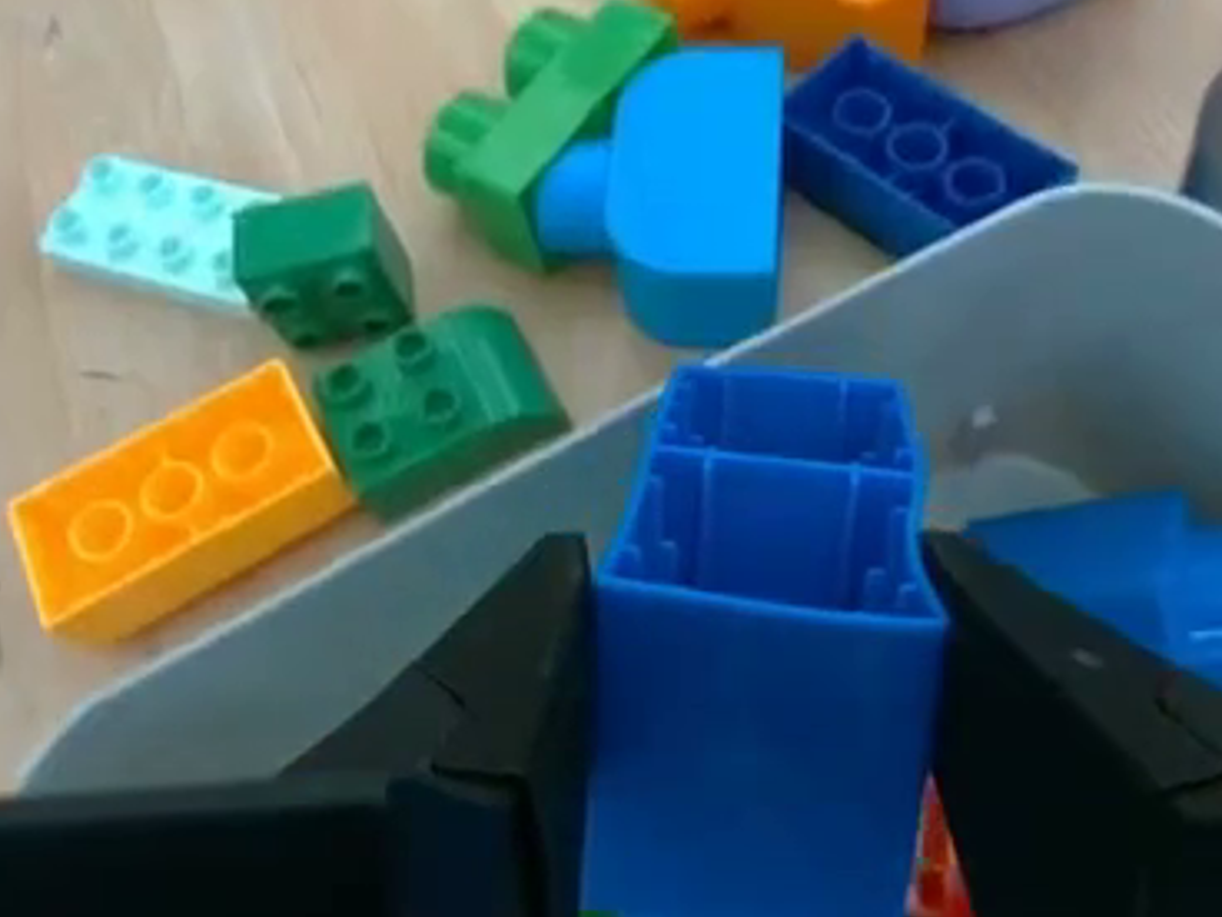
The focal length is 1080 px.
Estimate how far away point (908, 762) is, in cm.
9.3
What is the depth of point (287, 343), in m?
0.250
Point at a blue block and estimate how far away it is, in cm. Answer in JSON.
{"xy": [904, 161], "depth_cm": 24.8}
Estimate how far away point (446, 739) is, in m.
0.065
